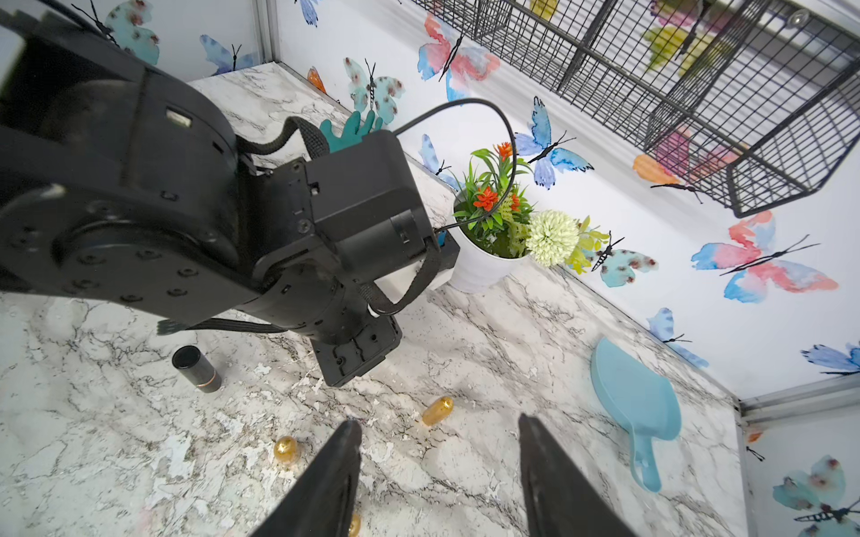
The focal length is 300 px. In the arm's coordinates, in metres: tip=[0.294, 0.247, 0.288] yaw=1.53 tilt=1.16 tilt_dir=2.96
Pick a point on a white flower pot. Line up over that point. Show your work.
White flower pot: pixel (479, 269)
Where the gripper would land: (350, 495)
Offset right in the picture ≈ 0.122 m
Offset up in the picture ≈ 0.229 m
Picture right, in the arm's axes = (cos(yaw), sin(yaw)) = (cos(1.53), sin(1.53)) = (0.041, 0.999)
Picture up, in the arm's axes = (-sin(yaw), cos(yaw)) = (-0.999, 0.041)
Move = offset right · picture right + offset up · picture up = 0.122 · (0.041, 0.999) + 0.229 · (-0.999, 0.041) = (-0.224, 0.131) m
Target = tip + move = (0.294, 0.247) + (-0.224, 0.131) = (0.070, 0.378) m
Length of the move = √((-0.224)² + 0.131²) = 0.259 m
Lined up before moving (within 0.02 m)? 0.259 ≥ 0.02, so no
